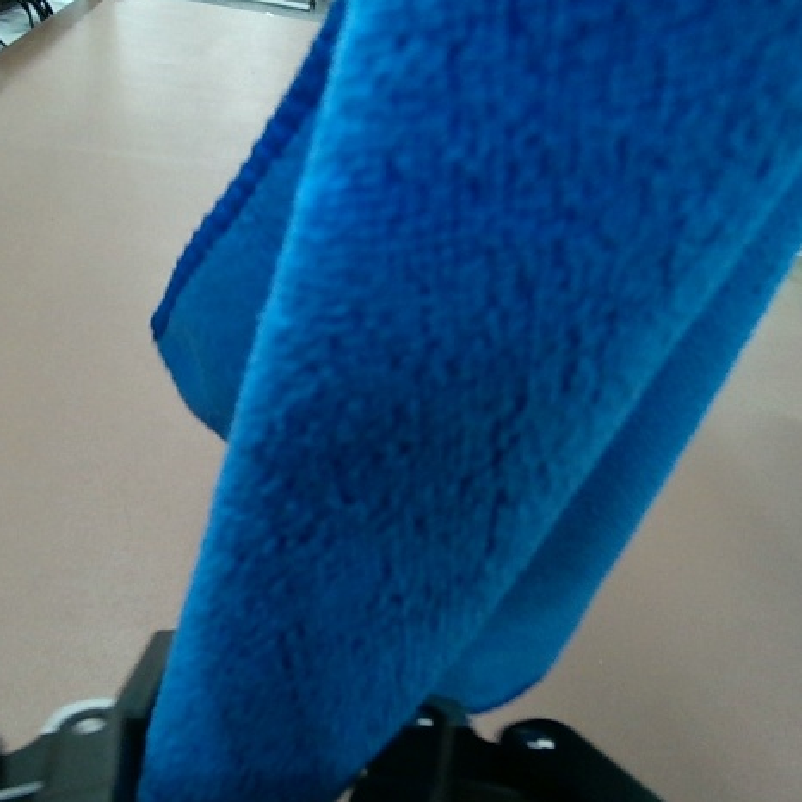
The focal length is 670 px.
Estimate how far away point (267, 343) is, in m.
0.081
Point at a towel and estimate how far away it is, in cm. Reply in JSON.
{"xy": [479, 279], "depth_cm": 7.7}
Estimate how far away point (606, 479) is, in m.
0.100
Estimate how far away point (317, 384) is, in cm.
8.0
